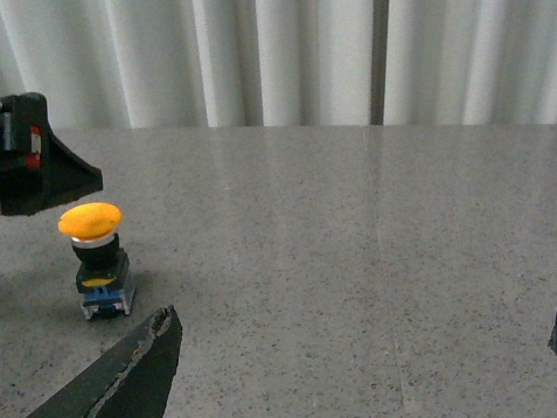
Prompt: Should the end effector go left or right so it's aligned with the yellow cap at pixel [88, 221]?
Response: left

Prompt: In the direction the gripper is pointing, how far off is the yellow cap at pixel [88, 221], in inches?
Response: 7.2

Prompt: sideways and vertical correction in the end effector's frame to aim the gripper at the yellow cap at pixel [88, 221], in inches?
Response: left 6.2; down 3.3

